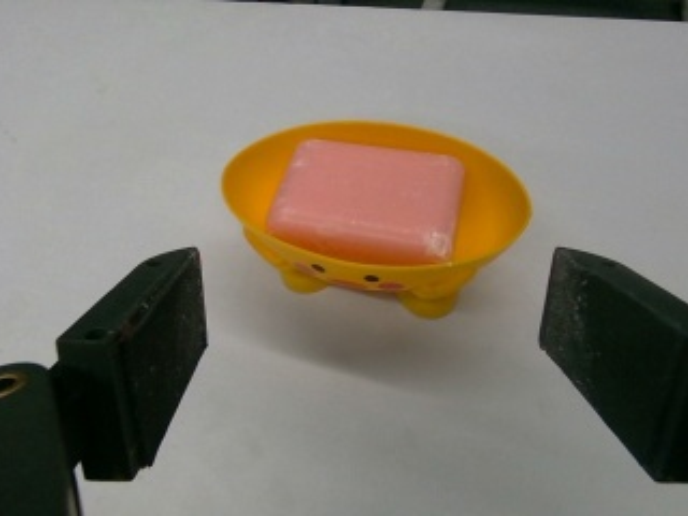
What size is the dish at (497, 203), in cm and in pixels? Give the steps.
Actual size ≈ 12.2 cm
Edges: (221, 181), (512, 240)
Apparent size = √((512 − 221)² + (240 − 181)²) = 297 px
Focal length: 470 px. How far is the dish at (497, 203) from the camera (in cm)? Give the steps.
Distance = focal length × actual size ÷ apparent size = 470 × 12.2 ÷ 297 = 19.3 cm
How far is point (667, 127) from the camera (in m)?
0.262
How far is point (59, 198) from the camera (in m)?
0.289
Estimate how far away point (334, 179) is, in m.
0.194
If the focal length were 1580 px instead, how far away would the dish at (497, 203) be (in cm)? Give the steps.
Distance = focal length × actual size ÷ apparent size = 1580 × 12.2 ÷ 297 = 64.9 cm
